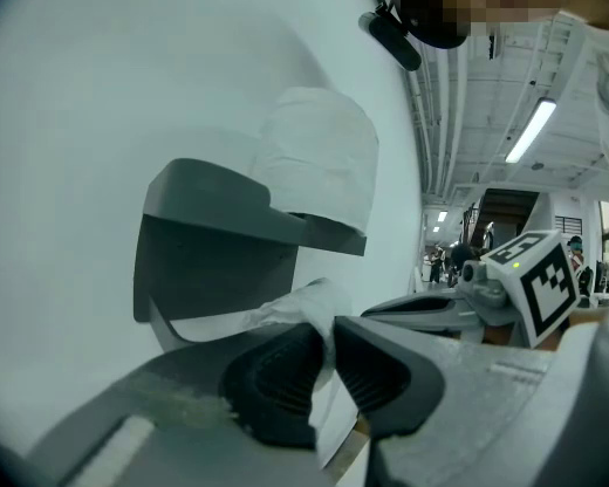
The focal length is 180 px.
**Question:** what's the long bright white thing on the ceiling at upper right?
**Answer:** a light fixture

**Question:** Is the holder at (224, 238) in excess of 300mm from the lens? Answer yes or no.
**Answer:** no

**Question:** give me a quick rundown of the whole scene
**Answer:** A gripper with dark finger pads is pinching a piece of thin white material in front of a gray holder with a white roll on a pale wall. Another gripper-like device with a white cube on it is at the right. Behind that is a large indoor space with a white ceiling, pipes and lights, and people in the distance.

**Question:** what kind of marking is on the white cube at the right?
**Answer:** It has black-and-white square fiducial-style patterns on its faces.

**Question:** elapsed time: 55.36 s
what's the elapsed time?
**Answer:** 55.36 s

